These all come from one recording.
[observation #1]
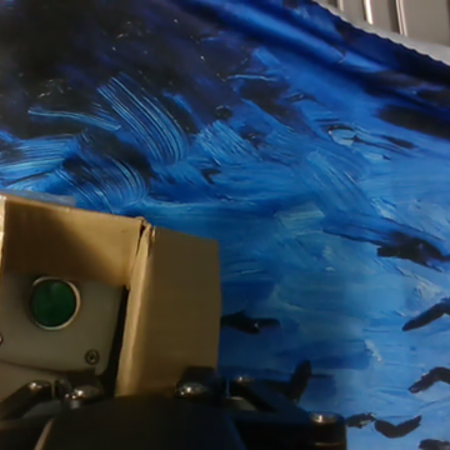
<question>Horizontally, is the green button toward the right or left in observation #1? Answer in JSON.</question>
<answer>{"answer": "left"}</answer>
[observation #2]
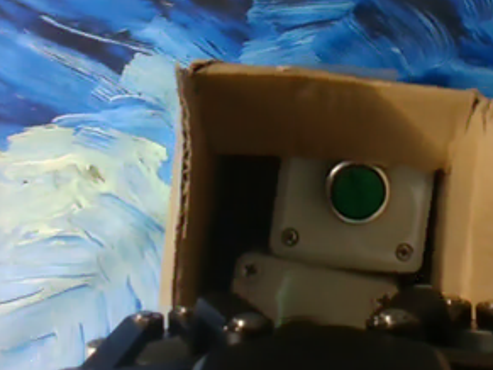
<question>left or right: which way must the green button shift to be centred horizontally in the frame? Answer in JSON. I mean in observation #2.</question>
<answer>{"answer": "left"}</answer>
